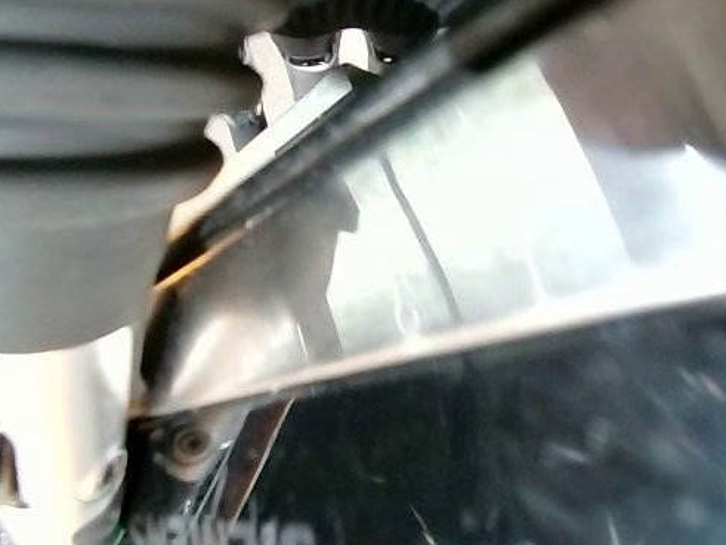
**Question:** Q: distance between the surface at (x=550, y=34) and the surface at (x=231, y=34)?
A: 7.9 centimetres
B: 2.9 centimetres
C: 13.1 centimetres
D: 4.8 centimetres
**Answer:** D

**Question:** How far back from the lens is the surface at (x=411, y=110)?
A: 8.6 centimetres
B: 16.7 centimetres
**Answer:** A

**Question:** Checking: how far is the surface at (x=533, y=149) from my camera right now?
A: 7.7 centimetres
B: 14.8 centimetres
**Answer:** A

**Question:** Looking at this photo, is the surface at (x=213, y=39) farther from the camera than the surface at (x=467, y=349)?
A: Yes
B: No
**Answer:** B

**Question:** Give me the depth of the surface at (x=661, y=340).
A: 12.3 centimetres
B: 6.7 centimetres
**Answer:** B

**Question:** Depth to the surface at (x=550, y=34), please.
A: 11.7 centimetres
B: 18.4 centimetres
C: 4.8 centimetres
D: 7.5 centimetres
**Answer:** D

**Question:** Tell me the distance from the viewpoint to the surface at (x=231, y=34).
A: 10.2 centimetres
B: 6.1 centimetres
**Answer:** B

